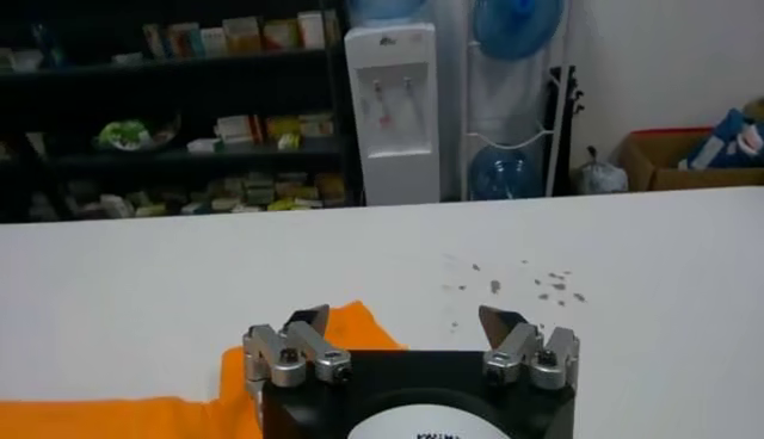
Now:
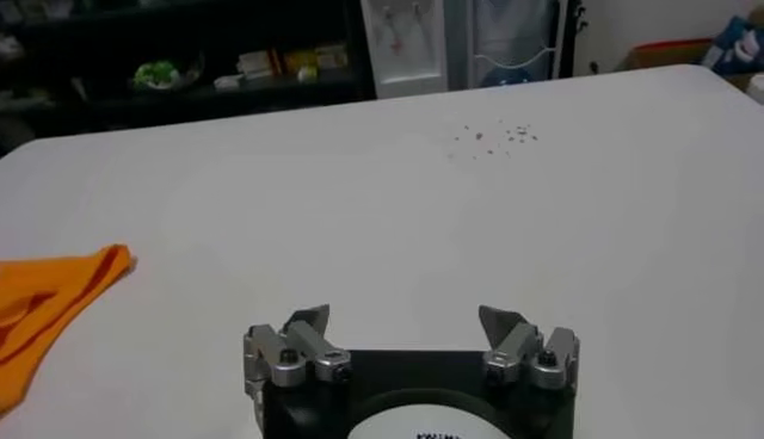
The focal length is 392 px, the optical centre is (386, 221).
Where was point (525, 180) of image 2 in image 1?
[581, 396]
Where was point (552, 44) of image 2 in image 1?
[549, 127]
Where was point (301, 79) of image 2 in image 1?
[281, 147]
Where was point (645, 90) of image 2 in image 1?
[720, 223]
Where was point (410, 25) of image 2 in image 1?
[400, 99]
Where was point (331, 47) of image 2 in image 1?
[316, 115]
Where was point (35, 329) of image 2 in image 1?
out of view
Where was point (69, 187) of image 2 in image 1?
out of view
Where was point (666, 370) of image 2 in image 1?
out of view
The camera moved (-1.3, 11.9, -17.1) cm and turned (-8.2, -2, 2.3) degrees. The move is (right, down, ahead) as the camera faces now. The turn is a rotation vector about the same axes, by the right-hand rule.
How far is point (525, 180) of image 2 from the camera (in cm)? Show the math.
In image 1: (581, 396)
Lens distortion: small
Corrected for the turn = (581, 396) rotated by (8.2, 2, -2.3) degrees = (594, 327)
Disparity in y = 327 - 180 = 147 px
Pixels from centre = 327 - 221 = 106 px
Depth = (focal length · move down - pixels from centre · move ahead) / disparity = (392 · 11.9 - 106 · (-17.1)) / 147 = (4664.8 - (-1812.6)) / 147 = 6477.4 / 147 = 44.1 cm
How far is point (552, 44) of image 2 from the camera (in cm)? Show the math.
In image 1: (549, 127)
Lens distortion: small
Corrected for the turn = (549, 127) rotated by (8.2, 2, -2.3) degrees = (568, 56)
Disparity in x = 568 - 552 = 16 px
Pixels from centre = 568 - 386 = 182 px
Depth = (focal length · move right - pixels from centre · move ahead) / disparity = (392 · (-1.3) - 182 · (-17.1)) / 16 = (-509.6 - (-3112.2)) / 16 = 2602.6 / 16 = 162.7 cm
